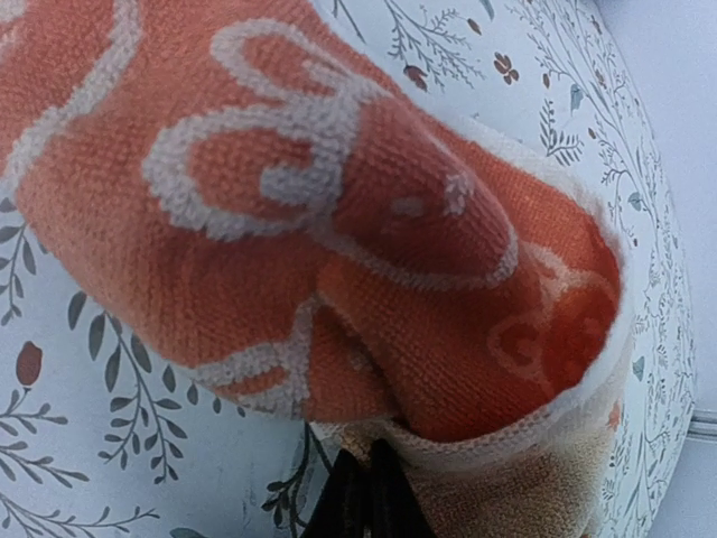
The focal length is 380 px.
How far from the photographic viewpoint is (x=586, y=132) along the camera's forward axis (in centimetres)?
18.3

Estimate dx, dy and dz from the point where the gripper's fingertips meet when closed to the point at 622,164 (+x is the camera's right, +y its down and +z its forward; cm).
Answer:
(17.8, -12.2, 11.9)

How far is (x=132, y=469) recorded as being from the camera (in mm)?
67

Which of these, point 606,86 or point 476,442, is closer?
point 476,442

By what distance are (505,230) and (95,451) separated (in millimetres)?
100

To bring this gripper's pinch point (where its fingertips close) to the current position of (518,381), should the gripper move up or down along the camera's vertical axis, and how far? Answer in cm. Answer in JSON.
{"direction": "up", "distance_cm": 2.5}

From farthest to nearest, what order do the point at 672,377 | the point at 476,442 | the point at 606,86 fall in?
the point at 672,377 → the point at 606,86 → the point at 476,442

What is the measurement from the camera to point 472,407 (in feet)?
0.260

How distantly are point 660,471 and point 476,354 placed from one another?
39.7 centimetres

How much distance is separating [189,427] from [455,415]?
6.0 cm

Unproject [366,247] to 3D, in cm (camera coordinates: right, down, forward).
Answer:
(0.1, -0.3, 6.3)

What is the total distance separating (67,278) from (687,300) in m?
0.491

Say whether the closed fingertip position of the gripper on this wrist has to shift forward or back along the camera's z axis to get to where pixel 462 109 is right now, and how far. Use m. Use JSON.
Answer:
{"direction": "forward", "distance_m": 0.033}

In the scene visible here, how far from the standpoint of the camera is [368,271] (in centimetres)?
6.6

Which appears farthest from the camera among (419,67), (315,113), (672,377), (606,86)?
(672,377)

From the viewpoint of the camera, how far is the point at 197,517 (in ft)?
0.240

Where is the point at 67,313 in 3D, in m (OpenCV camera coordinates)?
(-0.061, 0.010, 0.064)

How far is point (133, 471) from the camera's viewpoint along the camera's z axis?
6.7 centimetres

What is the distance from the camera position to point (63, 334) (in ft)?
0.205

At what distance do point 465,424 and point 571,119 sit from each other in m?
0.175

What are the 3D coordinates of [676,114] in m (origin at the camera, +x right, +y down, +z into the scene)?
(0.292, -0.140, 0.249)

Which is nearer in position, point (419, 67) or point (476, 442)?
point (476, 442)

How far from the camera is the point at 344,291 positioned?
0.067 metres

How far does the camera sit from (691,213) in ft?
0.932

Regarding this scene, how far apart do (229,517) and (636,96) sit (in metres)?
0.404

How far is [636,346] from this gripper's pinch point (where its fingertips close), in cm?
21.9

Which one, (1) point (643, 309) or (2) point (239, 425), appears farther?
(1) point (643, 309)
